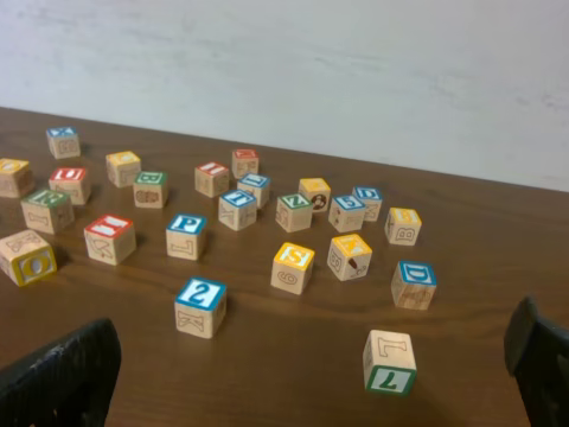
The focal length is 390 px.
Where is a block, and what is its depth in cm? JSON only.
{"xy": [200, 300], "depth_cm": 28.1}
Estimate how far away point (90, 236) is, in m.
0.328
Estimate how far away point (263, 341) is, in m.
0.298
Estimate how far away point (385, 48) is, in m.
0.534
